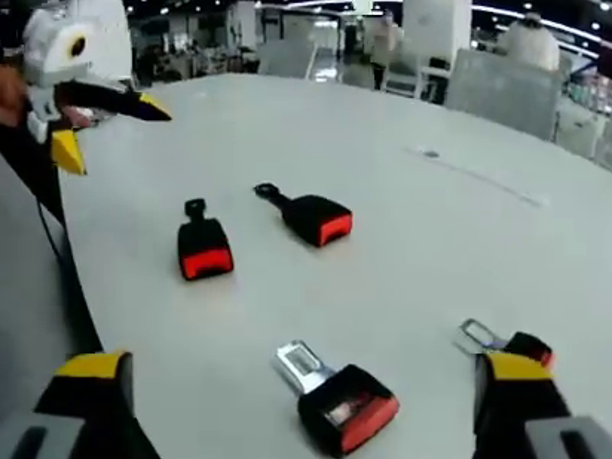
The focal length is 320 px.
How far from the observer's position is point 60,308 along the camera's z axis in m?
0.225

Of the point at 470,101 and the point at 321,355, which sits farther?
the point at 470,101

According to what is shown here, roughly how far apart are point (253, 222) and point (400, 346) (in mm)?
216

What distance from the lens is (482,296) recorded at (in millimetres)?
266

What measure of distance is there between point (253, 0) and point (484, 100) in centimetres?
632.2

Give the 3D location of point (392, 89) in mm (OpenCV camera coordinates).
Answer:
(904, -1416, 2901)

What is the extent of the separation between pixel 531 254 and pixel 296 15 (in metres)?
6.787

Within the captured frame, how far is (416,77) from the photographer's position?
267.0 cm

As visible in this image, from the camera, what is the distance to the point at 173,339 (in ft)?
0.722

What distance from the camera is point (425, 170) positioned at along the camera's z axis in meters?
0.510

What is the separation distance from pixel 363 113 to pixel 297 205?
58.9 cm

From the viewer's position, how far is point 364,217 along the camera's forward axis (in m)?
0.377

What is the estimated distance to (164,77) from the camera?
4479 mm

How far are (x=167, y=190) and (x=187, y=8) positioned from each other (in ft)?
22.266

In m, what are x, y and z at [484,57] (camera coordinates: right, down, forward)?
(0.679, -0.630, 0.900)

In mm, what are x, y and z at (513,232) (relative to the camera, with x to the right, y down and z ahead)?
(280, 7, 358)

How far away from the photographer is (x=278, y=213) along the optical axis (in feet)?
1.244

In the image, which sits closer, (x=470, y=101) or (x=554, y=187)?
(x=554, y=187)

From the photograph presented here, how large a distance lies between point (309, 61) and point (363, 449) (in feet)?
5.258

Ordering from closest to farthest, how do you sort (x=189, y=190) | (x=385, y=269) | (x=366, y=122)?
(x=385, y=269) < (x=189, y=190) < (x=366, y=122)

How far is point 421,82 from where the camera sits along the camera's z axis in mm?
2663

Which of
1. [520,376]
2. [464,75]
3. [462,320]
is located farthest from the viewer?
[464,75]

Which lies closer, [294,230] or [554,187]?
[294,230]
